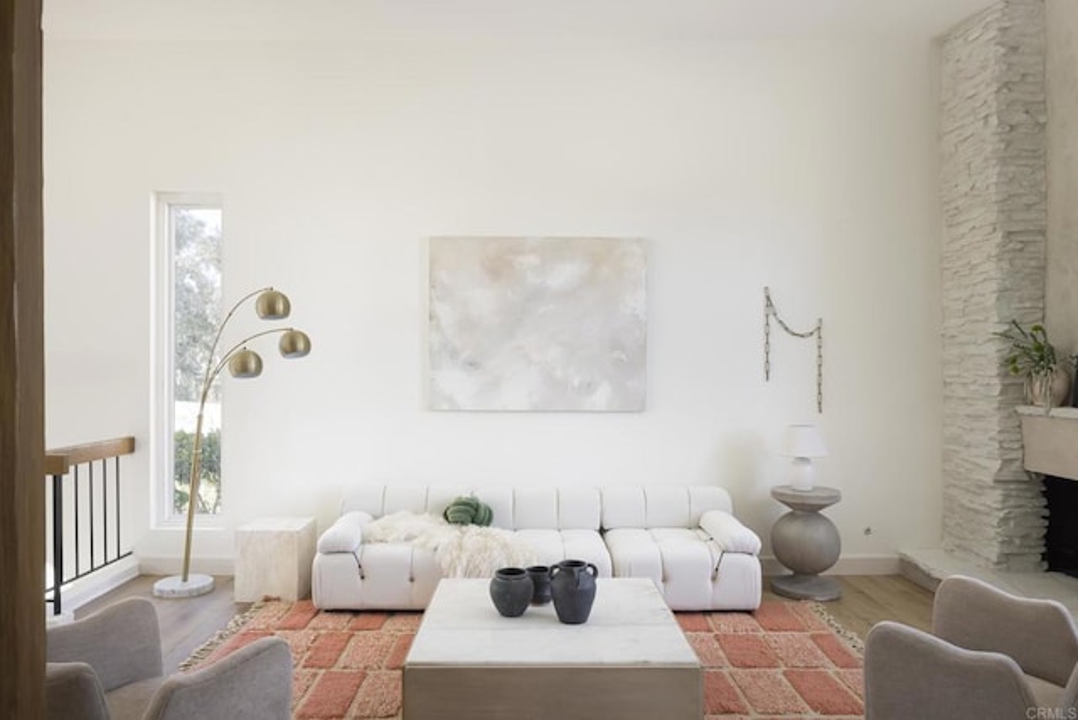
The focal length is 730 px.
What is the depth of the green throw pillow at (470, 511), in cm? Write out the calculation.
Edges: (442, 512), (493, 513)
Physical span ≈ 30.6 cm
Apparent span = sqrt((493 - 442)^2 + (513 - 512)^2) = 51 px
Distance from the camera = focal length * physical span / apparent span = 730 * 30.6 / 51 = 438.0 cm
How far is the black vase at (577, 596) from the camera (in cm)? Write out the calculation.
Edges: (573, 559), (573, 625)
Physical span ≈ 25.1 cm
Apparent span = 625 - 559 = 66 px
Distance from the camera = focal length * physical span / apparent span = 730 * 25.1 / 66 = 277.6 cm
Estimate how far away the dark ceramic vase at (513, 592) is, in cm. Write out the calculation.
Edges: (511, 566), (511, 618)
Physical span ≈ 20.0 cm
Apparent span = 618 - 566 = 52 px
Distance from the camera = focal length * physical span / apparent span = 730 * 20.0 / 52 = 280.8 cm
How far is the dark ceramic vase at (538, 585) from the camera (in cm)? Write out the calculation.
Edges: (536, 565), (544, 605)
Physical span ≈ 16.5 cm
Apparent span = sqrt((544 - 536)^2 + (605 - 565)^2) = 41 px
Distance from the camera = focal length * physical span / apparent span = 730 * 16.5 / 41 = 293.8 cm
